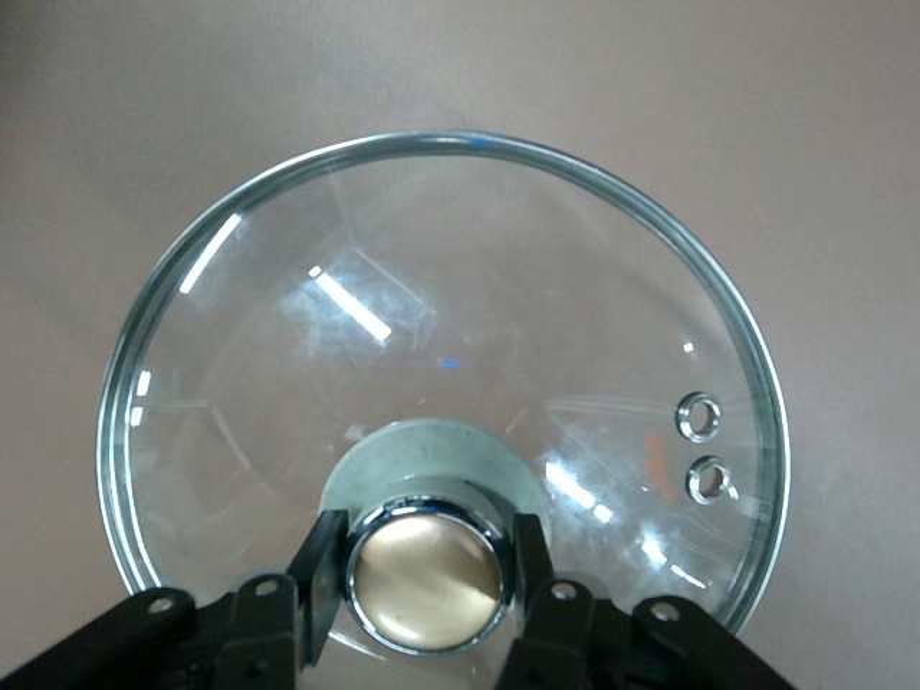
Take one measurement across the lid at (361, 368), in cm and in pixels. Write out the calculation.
Real size ≈ 22.8 cm
Edges: (114, 356), (778, 390)
Size in the image = sqrt((778 - 114)^2 + (390 - 356)^2) = 665 px
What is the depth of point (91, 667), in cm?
9.0
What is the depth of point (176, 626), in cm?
10.4
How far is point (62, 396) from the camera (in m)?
0.38
